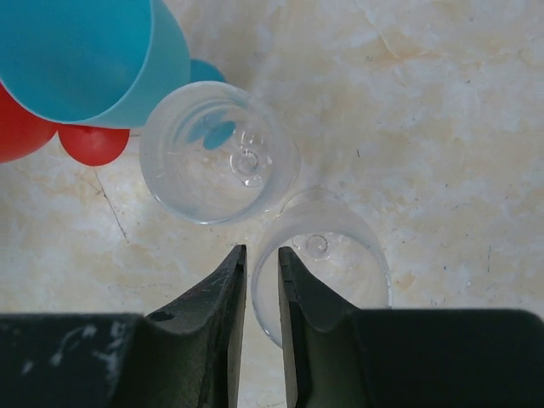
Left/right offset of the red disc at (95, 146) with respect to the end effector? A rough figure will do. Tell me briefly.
For the red disc at (95, 146): 17 cm left.
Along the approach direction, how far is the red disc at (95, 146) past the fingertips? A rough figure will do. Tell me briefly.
17 cm along the approach axis.
